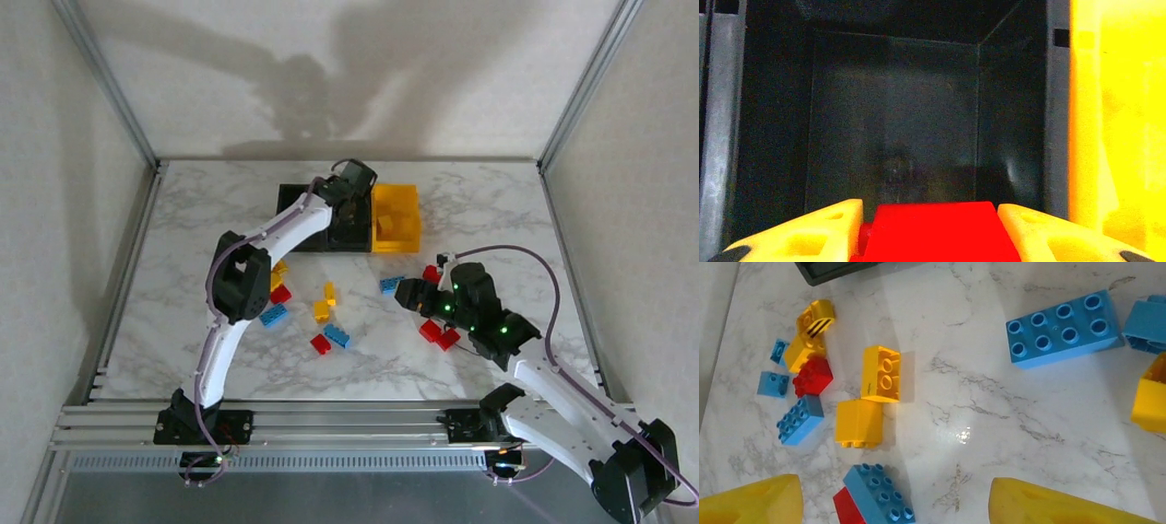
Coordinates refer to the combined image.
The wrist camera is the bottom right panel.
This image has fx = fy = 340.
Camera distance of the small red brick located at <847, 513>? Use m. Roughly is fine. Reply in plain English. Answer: The small red brick located at <847, 513> sits 0.30 meters from the camera.
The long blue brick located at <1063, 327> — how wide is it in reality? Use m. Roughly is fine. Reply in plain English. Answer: The real width of the long blue brick located at <1063, 327> is roughly 0.03 meters.
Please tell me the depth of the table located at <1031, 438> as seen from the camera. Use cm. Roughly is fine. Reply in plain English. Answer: The table located at <1031, 438> sits 22 centimeters from the camera.
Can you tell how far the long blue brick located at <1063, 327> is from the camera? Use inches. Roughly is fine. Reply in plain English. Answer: In camera coordinates, the long blue brick located at <1063, 327> has a depth of 8 inches.
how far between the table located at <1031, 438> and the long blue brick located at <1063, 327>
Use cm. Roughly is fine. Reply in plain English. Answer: The straight-line distance between the table located at <1031, 438> and the long blue brick located at <1063, 327> is 8 centimeters.
